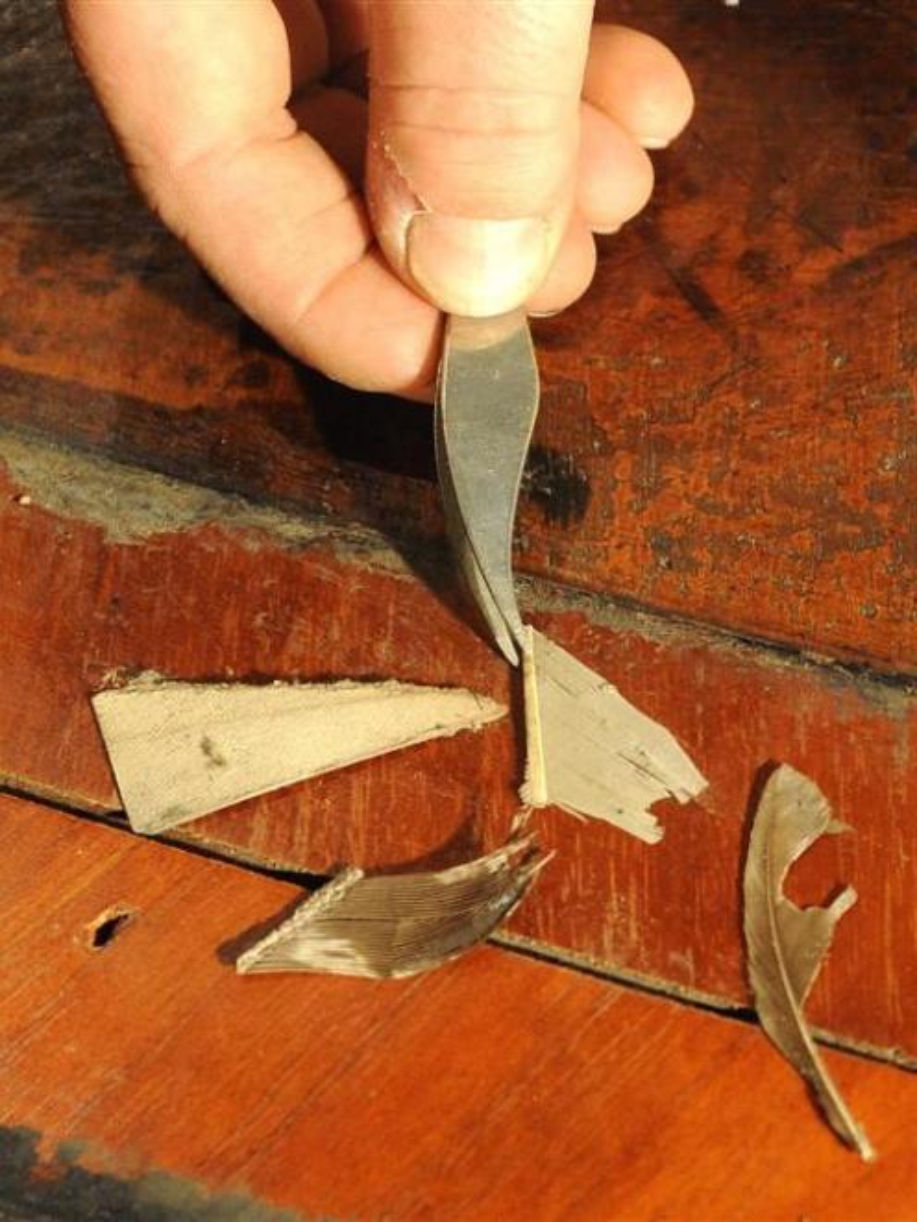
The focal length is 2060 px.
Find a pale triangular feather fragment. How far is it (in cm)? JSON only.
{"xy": [259, 738], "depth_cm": 23.4}
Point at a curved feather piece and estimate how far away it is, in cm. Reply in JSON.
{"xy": [792, 934], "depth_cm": 22.1}
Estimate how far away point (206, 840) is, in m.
0.231
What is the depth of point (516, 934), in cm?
22.4
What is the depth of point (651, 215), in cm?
27.5
